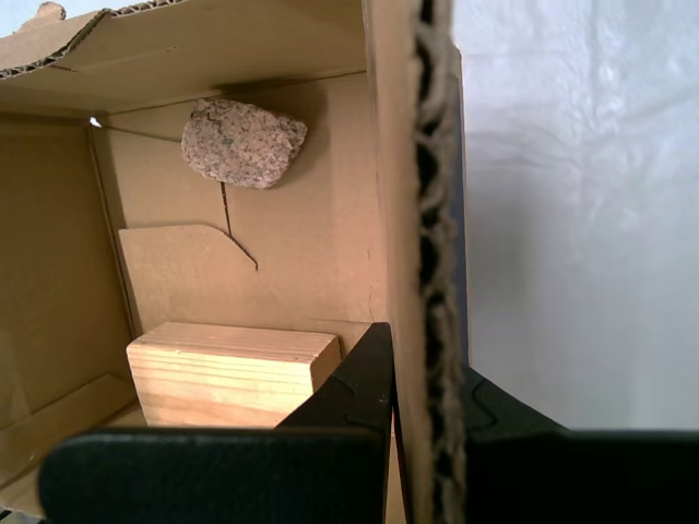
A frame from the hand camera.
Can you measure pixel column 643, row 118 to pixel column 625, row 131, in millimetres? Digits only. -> 8
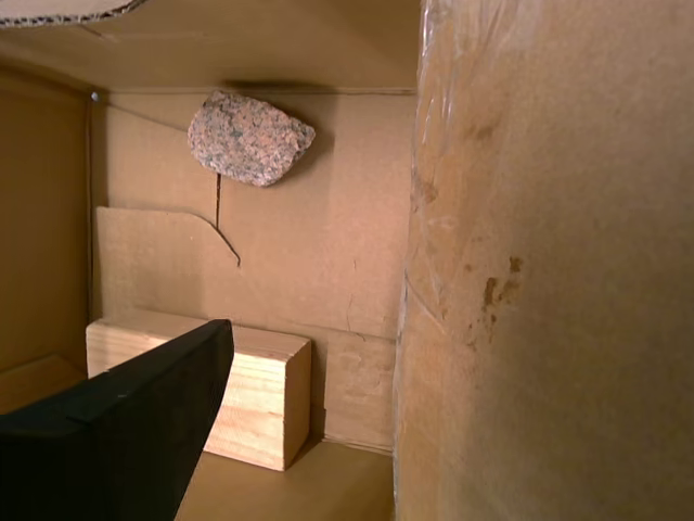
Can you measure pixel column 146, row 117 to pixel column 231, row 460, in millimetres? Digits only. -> 201
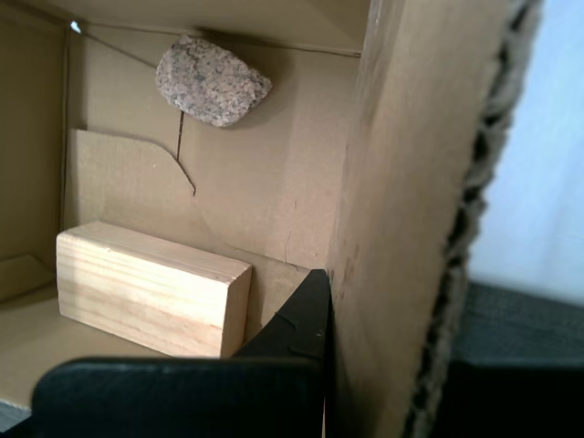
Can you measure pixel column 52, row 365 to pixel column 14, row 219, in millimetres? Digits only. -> 103
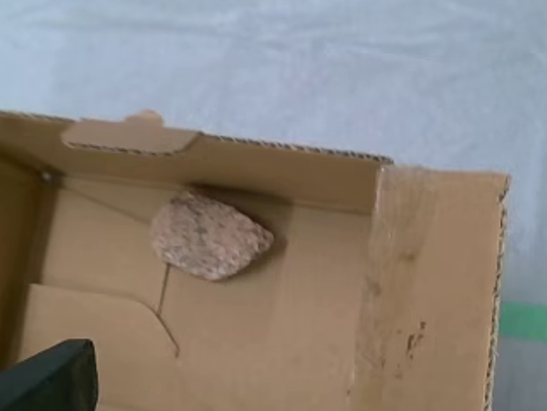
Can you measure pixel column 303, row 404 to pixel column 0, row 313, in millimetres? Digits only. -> 189
